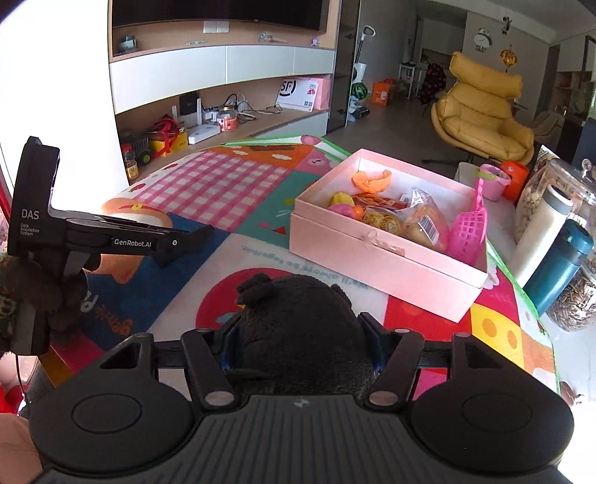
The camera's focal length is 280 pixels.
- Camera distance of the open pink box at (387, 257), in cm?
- 24.5cm
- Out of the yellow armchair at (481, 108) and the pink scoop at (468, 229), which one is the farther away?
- the yellow armchair
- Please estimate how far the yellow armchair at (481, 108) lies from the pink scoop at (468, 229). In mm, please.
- 2094mm
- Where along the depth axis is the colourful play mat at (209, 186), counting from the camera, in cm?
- 40.7cm
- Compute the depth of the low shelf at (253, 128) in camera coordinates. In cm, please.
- 148.3cm
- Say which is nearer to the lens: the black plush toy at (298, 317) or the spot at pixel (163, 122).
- the black plush toy at (298, 317)
